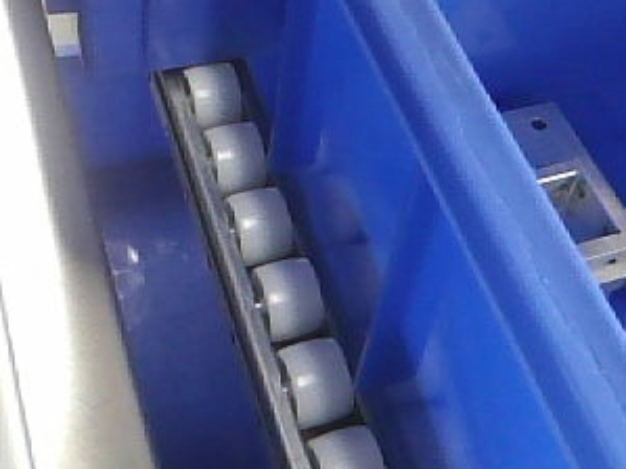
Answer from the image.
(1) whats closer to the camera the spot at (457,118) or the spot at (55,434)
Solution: The spot at (457,118).
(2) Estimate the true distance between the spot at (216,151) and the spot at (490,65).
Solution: 12.7cm.
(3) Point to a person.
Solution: I can't answer that: there isn't a person in the photo.
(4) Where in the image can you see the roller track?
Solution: (304,371)
